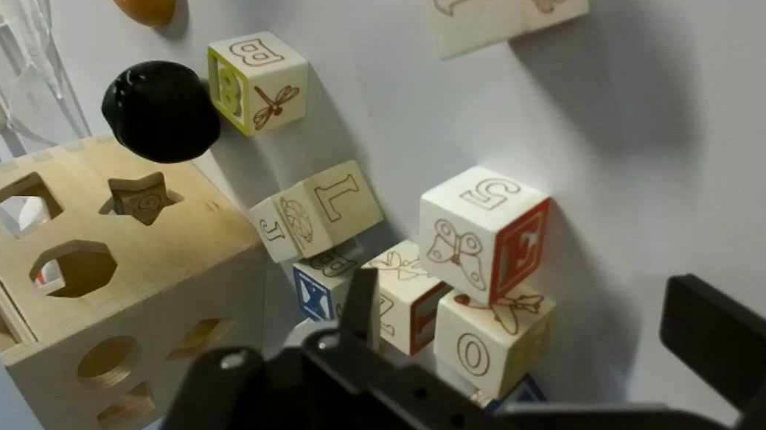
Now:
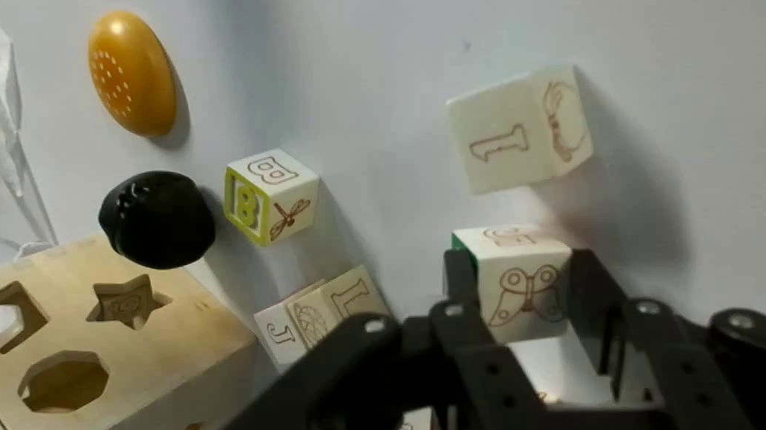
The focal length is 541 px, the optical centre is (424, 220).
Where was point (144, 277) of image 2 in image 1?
[159, 175]
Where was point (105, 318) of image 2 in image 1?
[122, 213]
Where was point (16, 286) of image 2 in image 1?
[35, 177]
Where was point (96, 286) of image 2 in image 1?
[110, 181]
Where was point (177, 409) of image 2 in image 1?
[185, 303]
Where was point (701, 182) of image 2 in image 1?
[717, 42]
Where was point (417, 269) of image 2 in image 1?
[406, 164]
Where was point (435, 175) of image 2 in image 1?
[420, 52]
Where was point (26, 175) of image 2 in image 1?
[63, 77]
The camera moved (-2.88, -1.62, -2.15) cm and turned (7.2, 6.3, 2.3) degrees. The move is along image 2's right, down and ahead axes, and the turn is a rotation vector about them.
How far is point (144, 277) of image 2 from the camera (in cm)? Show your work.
Same point in image 1: (159, 175)
Lens distortion: small
Corrected for the turn = (159, 175) rotated by (-7.2, -6.3, -2.3) degrees = (81, 255)
Parallax in x = 81 - 144 = -63 px
Pixels from centre = 81 - 424 = -343 px
Depth = (focal length · move right - pixels from centre · move ahead) / parallax = (541 · (-2.88) - (-343) · (-2.15)) / (-63) = (-1558.08 - 737.45) / (-63) = -2295.53 / (-63) = 36.4 cm
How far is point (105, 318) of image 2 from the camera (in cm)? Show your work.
Same point in image 1: (122, 213)
Lens distortion: small
Corrected for the turn = (122, 213) rotated by (-7.2, -6.3, -2.3) degrees = (37, 298)
Parallax in x = 37 - 105 = -68 px
Pixels from centre = 37 - 424 = -387 px
Depth = (focal length · move right - pixels from centre · move ahead) / parallax = (541 · (-2.88) - (-387) · (-2.15)) / (-68) = (-1558.08 - 832.05) / (-68) = -2390.13 / (-68) = 35.1 cm
